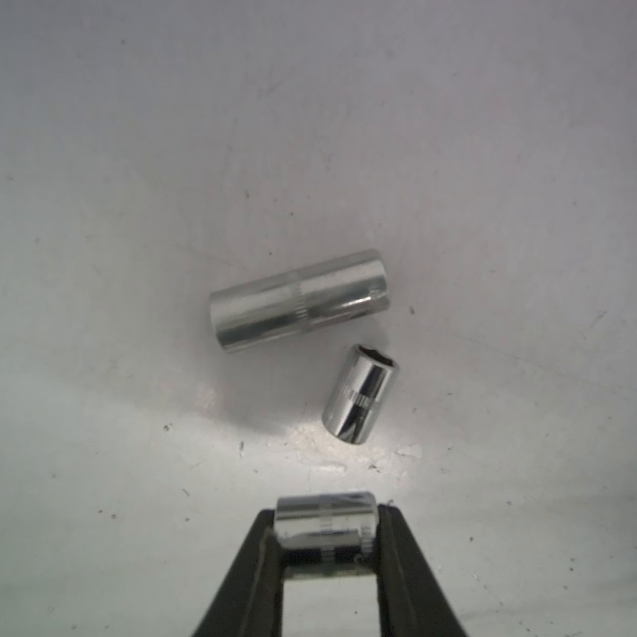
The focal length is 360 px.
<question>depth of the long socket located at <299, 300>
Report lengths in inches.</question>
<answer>around 3.8 inches</answer>
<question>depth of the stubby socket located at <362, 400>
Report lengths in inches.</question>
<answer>around 4.1 inches</answer>
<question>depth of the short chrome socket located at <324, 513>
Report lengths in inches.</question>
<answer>around 3.1 inches</answer>
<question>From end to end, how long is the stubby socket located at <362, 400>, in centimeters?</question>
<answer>around 2.7 centimeters</answer>
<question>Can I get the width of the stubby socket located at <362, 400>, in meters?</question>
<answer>around 0.014 meters</answer>
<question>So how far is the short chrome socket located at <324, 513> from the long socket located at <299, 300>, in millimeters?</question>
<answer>around 49 millimeters</answer>
